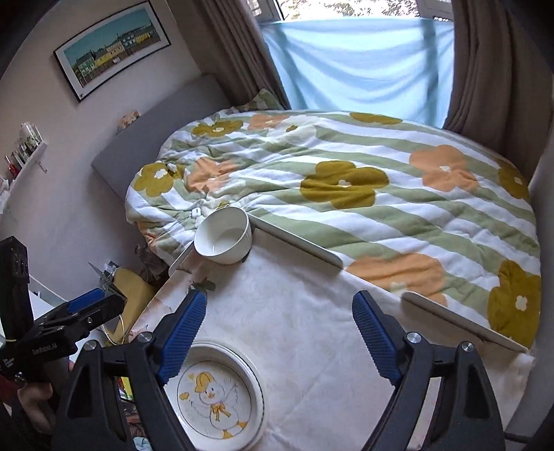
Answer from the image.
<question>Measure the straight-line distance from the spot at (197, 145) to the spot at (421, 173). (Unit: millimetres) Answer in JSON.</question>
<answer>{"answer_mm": 1059}</answer>
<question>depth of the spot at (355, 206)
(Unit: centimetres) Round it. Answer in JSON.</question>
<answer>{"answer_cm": 59}</answer>
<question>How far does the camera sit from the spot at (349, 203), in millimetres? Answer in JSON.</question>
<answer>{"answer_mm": 602}</answer>
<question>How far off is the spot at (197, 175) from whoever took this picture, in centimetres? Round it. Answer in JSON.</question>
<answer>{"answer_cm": 91}</answer>
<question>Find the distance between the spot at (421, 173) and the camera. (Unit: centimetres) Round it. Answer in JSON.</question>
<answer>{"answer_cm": 59}</answer>
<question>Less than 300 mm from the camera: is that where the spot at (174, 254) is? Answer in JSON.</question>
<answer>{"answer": false}</answer>
